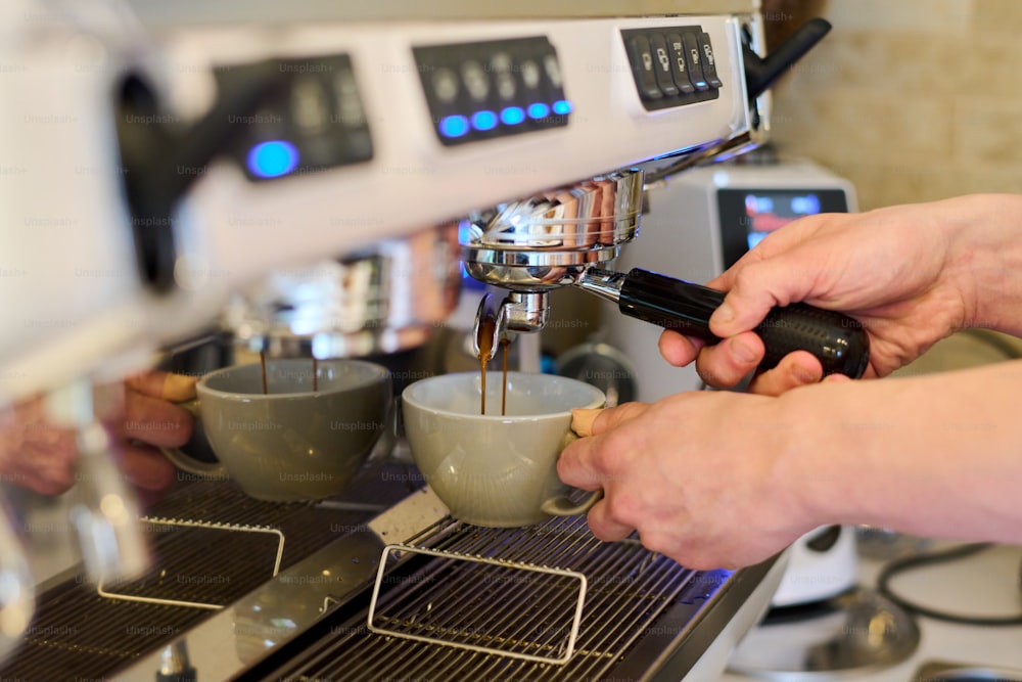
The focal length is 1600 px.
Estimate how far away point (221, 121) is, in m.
0.504
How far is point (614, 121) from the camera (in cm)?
68.7
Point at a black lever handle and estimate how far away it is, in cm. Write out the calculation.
Pixel: (774, 329)
Endpoints: (620, 290), (868, 352)
Size in pixels = sqrt((868 - 620)^2 + (352 - 290)^2) = 256 px
Physical size ≈ 12.2 cm
Distance from the camera = focal length * physical size / size in pixels = 1600 * 12.2 / 256 = 76.2 cm
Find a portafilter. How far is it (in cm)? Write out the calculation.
Pixel: (644, 294)
Endpoints: (463, 230), (868, 347)
Size in pixels = sqrt((868 - 463)^2 + (347 - 230)^2) = 422 px
Physical size ≈ 19.5 cm
Distance from the camera = focal length * physical size / size in pixels = 1600 * 19.5 / 422 = 73.9 cm
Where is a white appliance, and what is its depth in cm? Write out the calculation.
Pixel: (703, 253)
Endpoints: (706, 167), (795, 602)
Size in pixels = sqrt((795 - 706)^2 + (602 - 167)^2) = 444 px
Physical size ≈ 32.6 cm
Distance from the camera = focal length * physical size / size in pixels = 1600 * 32.6 / 444 = 117.5 cm
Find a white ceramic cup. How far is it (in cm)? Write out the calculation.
Pixel: (496, 444)
Endpoints: (406, 423), (600, 493)
Size in pixels = sqrt((600 - 406)^2 + (493 - 423)^2) = 206 px
Physical size ≈ 10.1 cm
Distance from the camera = focal length * physical size / size in pixels = 1600 * 10.1 / 206 = 78.4 cm
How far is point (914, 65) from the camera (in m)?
1.397
